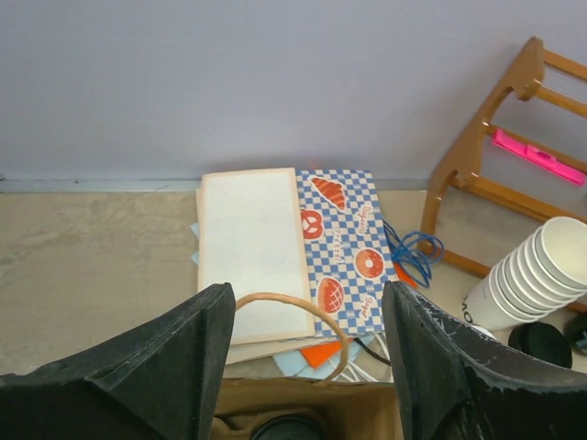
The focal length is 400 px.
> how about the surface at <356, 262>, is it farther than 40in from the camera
No
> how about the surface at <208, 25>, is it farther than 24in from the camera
No
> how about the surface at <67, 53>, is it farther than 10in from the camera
Yes
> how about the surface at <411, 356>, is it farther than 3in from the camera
Yes
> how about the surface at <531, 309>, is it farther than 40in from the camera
No
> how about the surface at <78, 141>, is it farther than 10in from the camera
Yes
